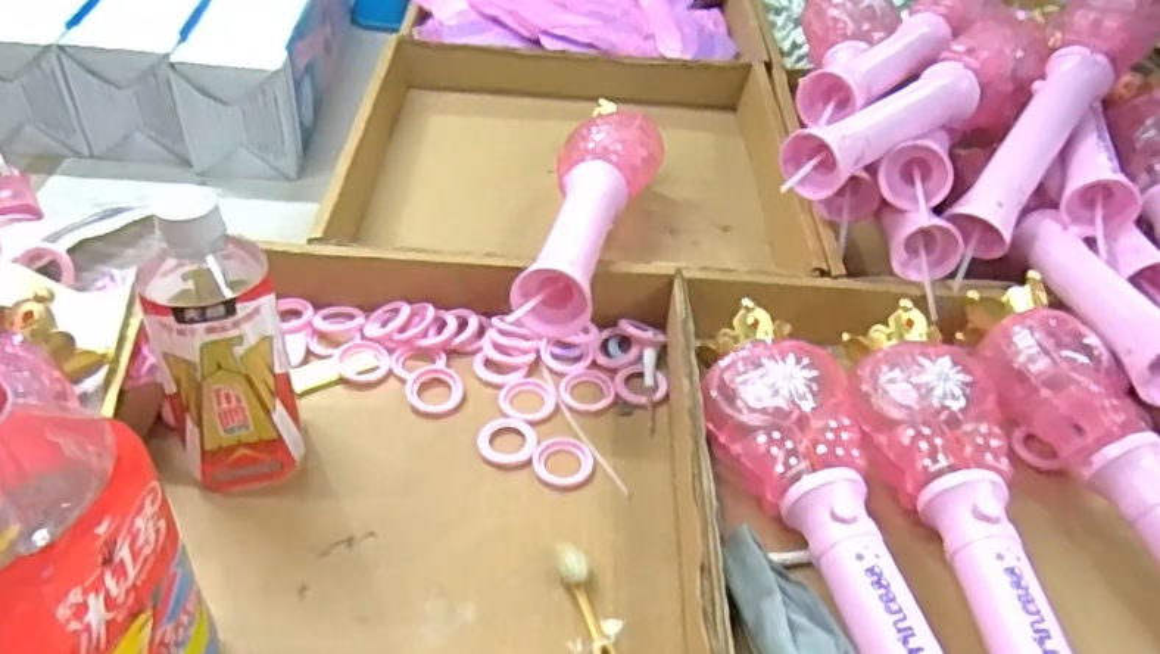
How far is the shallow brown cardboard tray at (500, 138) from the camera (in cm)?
75.2
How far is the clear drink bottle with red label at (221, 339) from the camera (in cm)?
47.9
